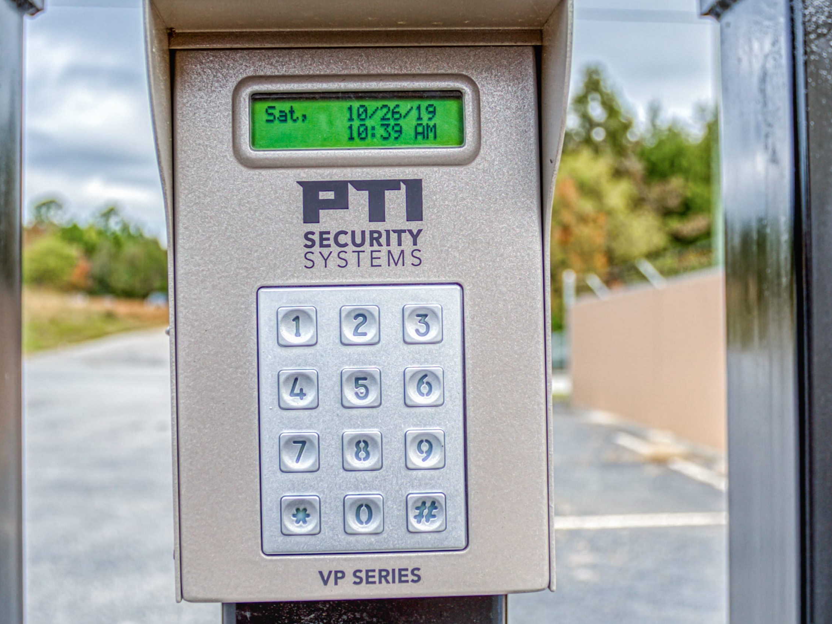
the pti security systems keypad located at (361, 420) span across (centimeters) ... 7.4
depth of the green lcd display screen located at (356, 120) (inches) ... 20.2
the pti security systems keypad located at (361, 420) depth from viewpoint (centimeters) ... 49.7
